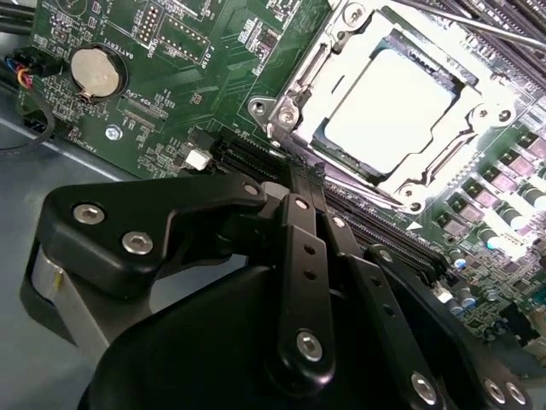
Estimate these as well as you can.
Prompt: Where along the depth axis is the surface at <166, 102>, counting from the camera?
Response: Approx. 15.1cm

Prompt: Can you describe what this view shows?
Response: A black mechanical gripper with bolted links reaches over a green computer circuit board. The board carries a processor in a metal frame, rows of dark slots and many small electronic parts. A plain grey surface shows at the left.

Prompt: Give me the depth of the cpu at <388, 97>.
Response: Approx. 13.9cm

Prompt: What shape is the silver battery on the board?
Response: It is round and flat, like a coin.

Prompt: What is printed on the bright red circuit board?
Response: The board is green, with white printed markings.

